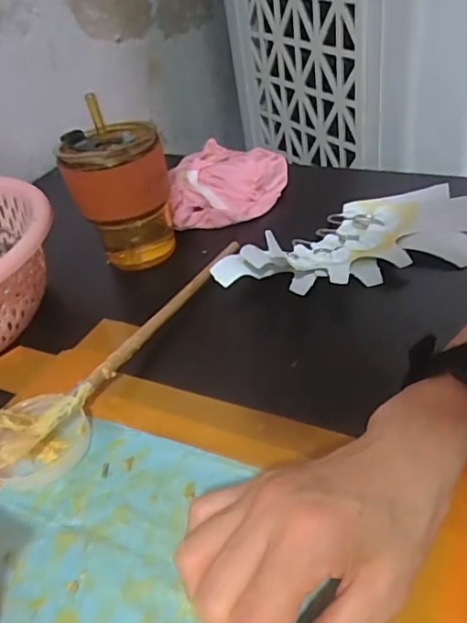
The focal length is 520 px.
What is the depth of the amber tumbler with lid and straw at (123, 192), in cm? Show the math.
Edge pixels: (92, 92), (134, 270)
True span ≈ 16.1 cm
Apparent span = √((134 - 92)² + (270 - 92)²) = 183 px
Distance from the camera = focal length × true span / apparent span = 520 × 16.1 / 183 = 45.7 cm
